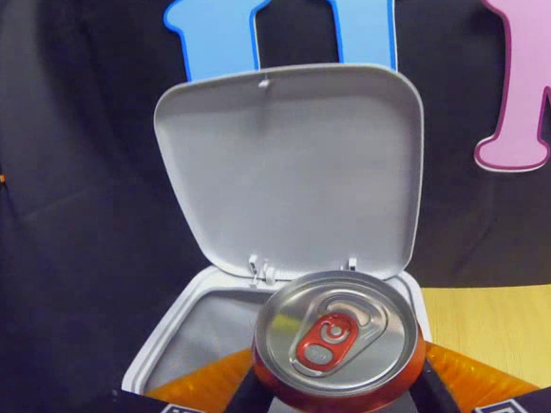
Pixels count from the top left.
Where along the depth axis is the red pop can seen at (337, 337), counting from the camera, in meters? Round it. Somewhere near 0.10 meters.
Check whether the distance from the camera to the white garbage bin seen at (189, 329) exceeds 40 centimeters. no
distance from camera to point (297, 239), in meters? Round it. Approximately 0.25 meters.
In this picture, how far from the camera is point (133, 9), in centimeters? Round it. About 35 centimeters from the camera.
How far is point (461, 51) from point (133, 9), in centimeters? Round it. The distance is about 49 centimeters.
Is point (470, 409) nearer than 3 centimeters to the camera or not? no
